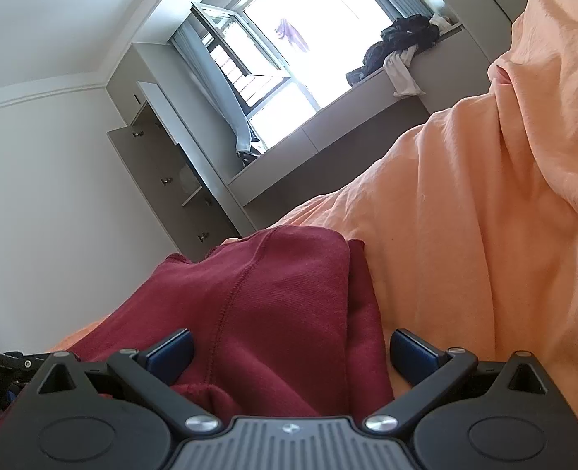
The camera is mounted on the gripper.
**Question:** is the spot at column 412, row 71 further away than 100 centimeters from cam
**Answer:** Yes

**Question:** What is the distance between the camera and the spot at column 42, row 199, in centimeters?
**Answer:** 152 centimeters

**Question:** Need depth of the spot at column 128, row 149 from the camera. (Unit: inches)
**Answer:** 87 inches

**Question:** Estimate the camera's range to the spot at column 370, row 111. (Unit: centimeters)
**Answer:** 154 centimeters

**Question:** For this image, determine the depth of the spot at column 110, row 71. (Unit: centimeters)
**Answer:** 211 centimeters

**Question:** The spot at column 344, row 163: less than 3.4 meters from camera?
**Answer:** Yes

